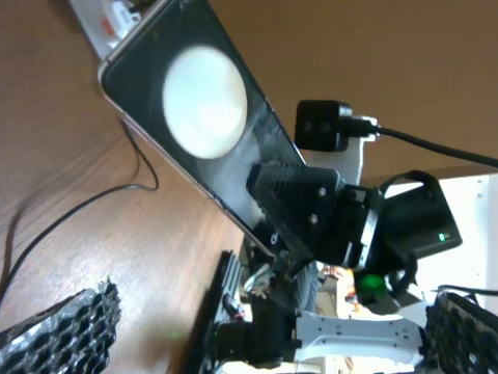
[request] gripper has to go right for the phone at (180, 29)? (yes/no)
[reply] No.
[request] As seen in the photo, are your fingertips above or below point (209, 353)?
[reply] Above.
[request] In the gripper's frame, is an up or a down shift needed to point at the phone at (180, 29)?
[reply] up
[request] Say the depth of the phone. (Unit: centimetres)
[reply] 15.1
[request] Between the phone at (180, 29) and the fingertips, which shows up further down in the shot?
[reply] The fingertips.
